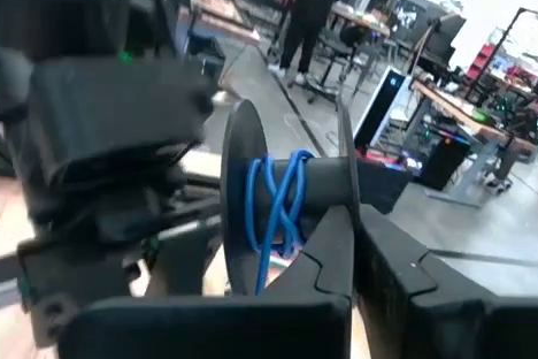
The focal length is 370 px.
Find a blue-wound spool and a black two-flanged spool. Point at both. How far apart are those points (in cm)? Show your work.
Blue-wound spool: pixel (284, 249), depth ≈ 12.2 cm
Black two-flanged spool: pixel (332, 191), depth ≈ 11.9 cm
Difference in the image plane ≈ 2.5 cm
Depth difference = 12.2 - 11.9 = 0.3 cm
Distance = sqrt(difference in the image plane^2 + depth difference^2) = sqrt(2.5^2 + 0.3^2) = 2.5 cm
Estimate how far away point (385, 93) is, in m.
2.51
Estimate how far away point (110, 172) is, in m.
0.15
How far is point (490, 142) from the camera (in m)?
3.20
